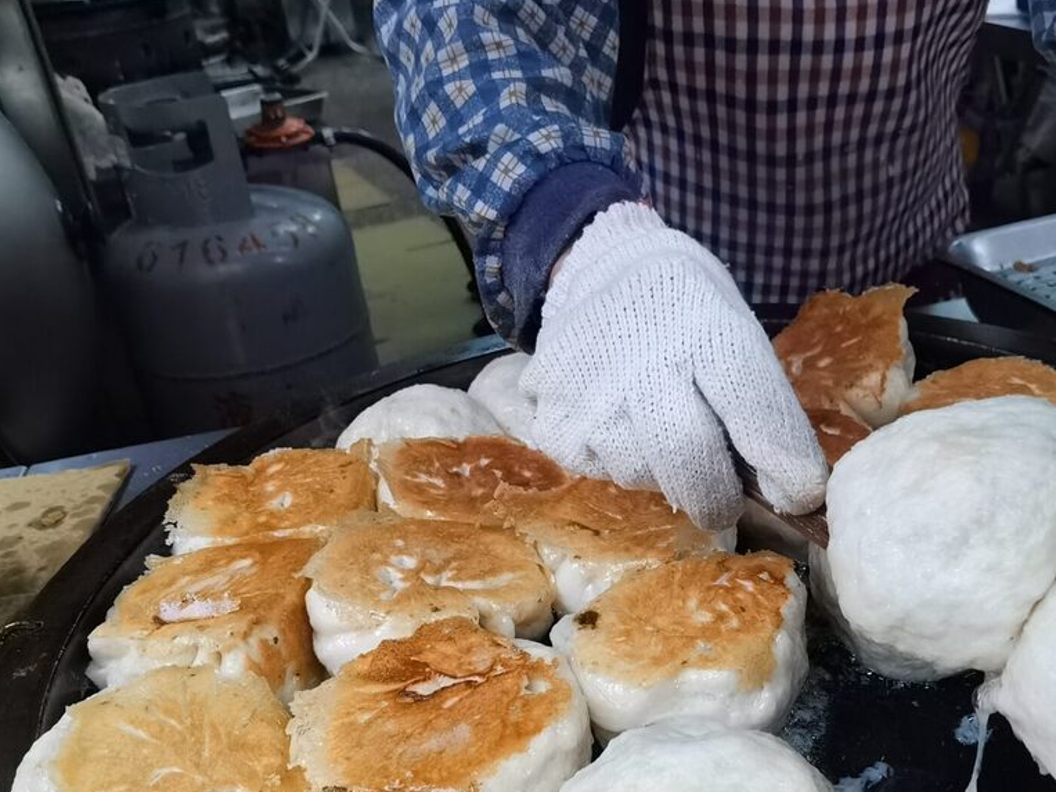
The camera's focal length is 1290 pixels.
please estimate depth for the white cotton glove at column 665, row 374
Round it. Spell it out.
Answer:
fifty-seven centimetres
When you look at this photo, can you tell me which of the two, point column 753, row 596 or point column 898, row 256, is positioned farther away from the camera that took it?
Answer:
point column 898, row 256
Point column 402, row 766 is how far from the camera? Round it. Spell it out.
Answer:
fifty-one centimetres
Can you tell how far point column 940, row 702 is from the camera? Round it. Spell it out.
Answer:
fifty-seven centimetres
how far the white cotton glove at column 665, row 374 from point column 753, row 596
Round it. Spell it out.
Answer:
ten centimetres
